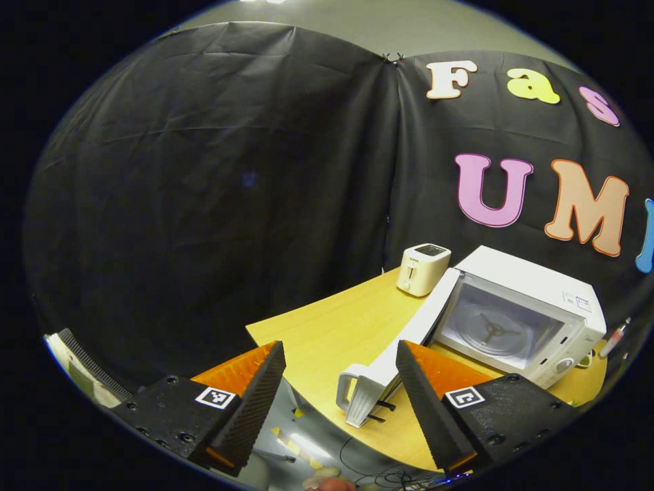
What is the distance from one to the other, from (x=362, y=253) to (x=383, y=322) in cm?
48.0

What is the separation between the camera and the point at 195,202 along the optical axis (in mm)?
555

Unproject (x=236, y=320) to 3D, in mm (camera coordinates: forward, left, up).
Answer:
(729, 346, -316)

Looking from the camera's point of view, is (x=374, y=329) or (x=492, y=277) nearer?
(x=492, y=277)

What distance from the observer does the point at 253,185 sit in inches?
25.24

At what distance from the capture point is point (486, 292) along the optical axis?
0.333m

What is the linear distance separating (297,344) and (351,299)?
270mm

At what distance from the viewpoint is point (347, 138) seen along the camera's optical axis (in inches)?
29.70

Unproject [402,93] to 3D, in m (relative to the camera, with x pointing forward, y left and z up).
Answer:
(0.793, -0.363, 0.884)

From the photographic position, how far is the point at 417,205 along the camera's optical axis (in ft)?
2.935

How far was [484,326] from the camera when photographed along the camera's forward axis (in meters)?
0.345

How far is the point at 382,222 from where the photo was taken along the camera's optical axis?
994mm

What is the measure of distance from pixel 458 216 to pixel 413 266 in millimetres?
337

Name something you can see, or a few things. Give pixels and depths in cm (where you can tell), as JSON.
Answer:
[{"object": "white microwave", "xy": [539, 287]}, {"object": "white toaster", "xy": [424, 269], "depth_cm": 65.9}, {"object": "yellow table", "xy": [343, 326], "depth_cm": 54.6}, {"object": "floor", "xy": [377, 470]}]

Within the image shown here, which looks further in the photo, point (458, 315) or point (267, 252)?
point (267, 252)

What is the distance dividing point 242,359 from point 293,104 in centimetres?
81.3

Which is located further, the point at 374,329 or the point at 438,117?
the point at 438,117

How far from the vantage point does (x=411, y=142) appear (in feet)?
2.794
